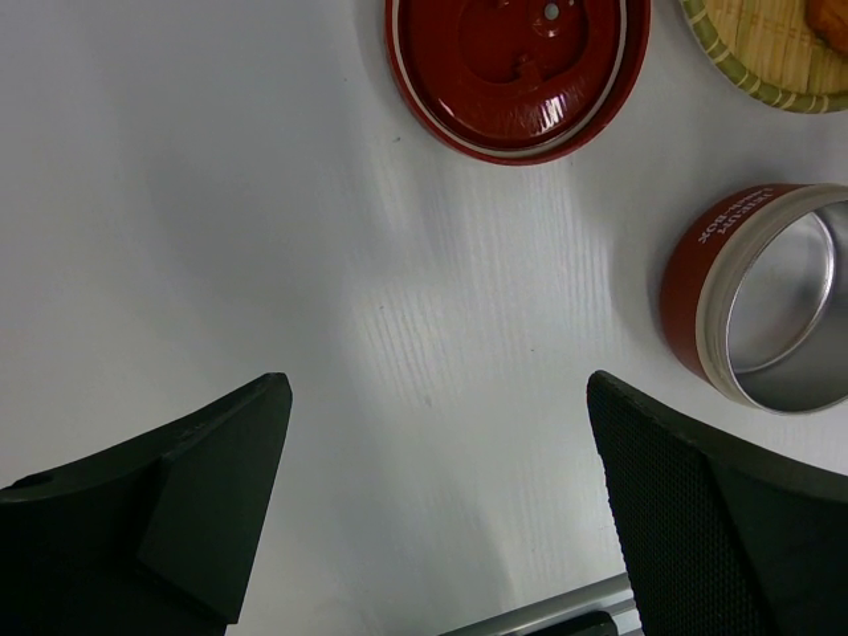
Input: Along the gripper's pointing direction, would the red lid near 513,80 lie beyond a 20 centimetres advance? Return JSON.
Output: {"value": false}
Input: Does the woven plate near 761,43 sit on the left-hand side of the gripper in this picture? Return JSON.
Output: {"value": false}
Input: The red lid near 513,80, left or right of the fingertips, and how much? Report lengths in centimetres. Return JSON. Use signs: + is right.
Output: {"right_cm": 3.5}
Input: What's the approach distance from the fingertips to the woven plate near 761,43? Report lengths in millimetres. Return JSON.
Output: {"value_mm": 174}
